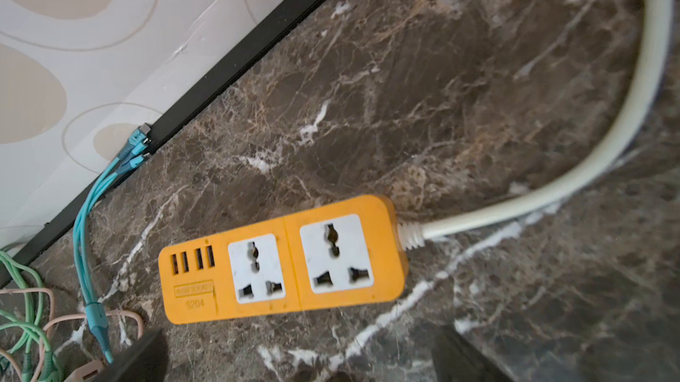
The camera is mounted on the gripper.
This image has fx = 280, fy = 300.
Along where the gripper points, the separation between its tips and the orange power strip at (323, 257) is 5.5 cm.
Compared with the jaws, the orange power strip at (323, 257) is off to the right.
